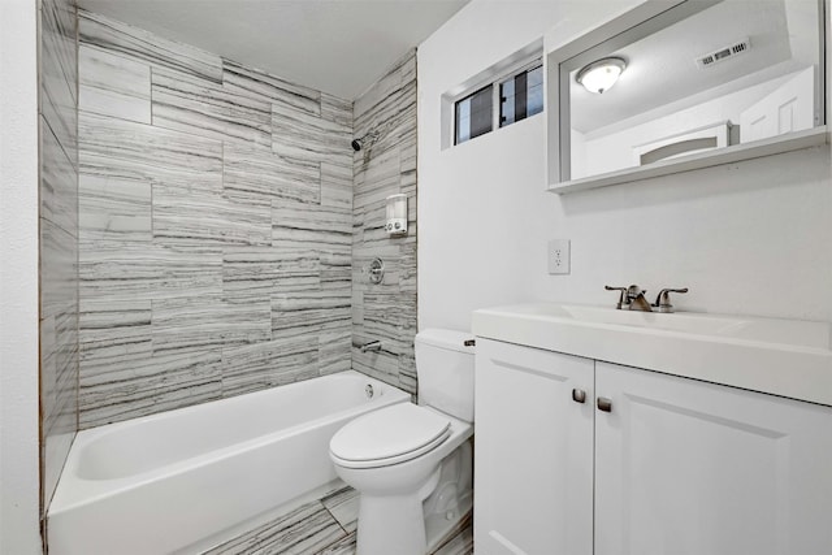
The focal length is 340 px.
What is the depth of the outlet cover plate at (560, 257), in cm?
130.6
